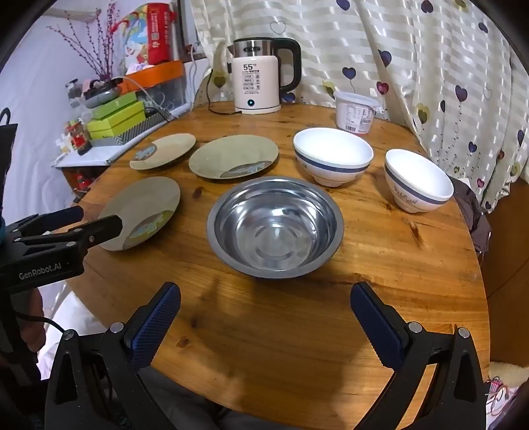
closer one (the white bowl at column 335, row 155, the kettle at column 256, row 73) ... white bowl
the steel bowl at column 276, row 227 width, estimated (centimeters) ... 12.8
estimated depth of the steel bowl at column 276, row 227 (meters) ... 0.229
